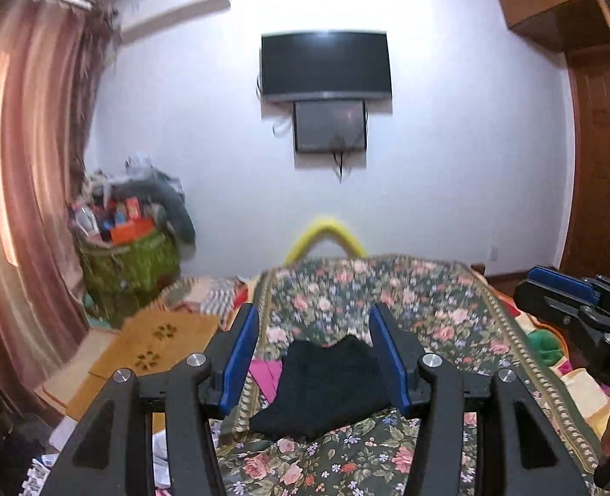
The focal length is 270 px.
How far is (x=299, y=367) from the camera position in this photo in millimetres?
513

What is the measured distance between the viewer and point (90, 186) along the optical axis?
130.1 centimetres

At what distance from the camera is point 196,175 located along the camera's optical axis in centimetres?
151.2

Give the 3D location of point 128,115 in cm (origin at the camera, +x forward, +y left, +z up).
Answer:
(136.7, 124.2, 91.4)

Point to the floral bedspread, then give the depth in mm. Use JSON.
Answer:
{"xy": [421, 301], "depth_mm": 718}

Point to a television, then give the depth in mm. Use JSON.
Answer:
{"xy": [326, 66], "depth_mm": 1204}

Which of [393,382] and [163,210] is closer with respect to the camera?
[393,382]

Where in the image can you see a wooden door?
(602,159)

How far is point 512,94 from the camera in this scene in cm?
121.2

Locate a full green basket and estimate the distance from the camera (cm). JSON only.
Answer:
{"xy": [128, 262], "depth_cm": 122.0}

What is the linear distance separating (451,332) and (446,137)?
51.20 inches

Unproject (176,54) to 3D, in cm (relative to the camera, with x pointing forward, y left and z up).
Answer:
(123.2, 85.7, 126.1)

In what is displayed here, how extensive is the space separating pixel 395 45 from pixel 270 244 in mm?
1498

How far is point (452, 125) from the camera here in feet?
4.40

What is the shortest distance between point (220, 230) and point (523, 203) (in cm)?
222.2

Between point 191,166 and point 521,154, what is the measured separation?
90.77 inches

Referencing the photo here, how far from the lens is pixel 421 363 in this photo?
0.07 m

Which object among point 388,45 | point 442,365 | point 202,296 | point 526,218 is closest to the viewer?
point 442,365

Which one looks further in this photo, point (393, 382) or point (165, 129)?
point (165, 129)

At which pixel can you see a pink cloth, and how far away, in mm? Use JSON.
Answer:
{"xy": [266, 372], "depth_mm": 534}

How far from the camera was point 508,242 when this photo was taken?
1.60 meters

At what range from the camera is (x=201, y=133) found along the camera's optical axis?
1423mm
